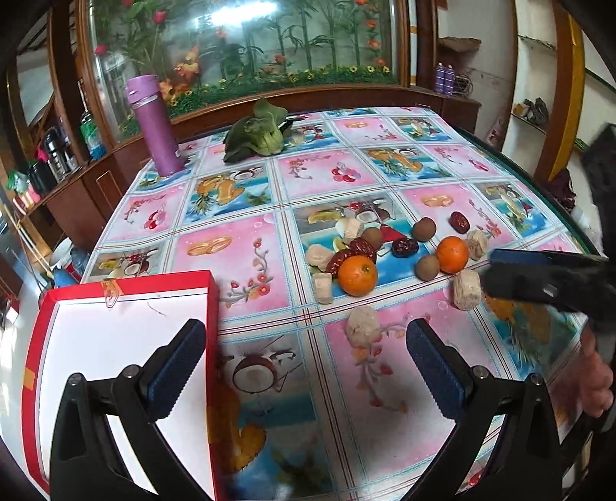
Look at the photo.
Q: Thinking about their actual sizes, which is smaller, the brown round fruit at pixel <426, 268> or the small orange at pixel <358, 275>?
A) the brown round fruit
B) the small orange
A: A
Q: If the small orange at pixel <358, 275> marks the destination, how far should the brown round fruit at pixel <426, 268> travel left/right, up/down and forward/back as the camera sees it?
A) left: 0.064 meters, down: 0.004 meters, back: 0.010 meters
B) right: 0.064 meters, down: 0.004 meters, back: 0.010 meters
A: A
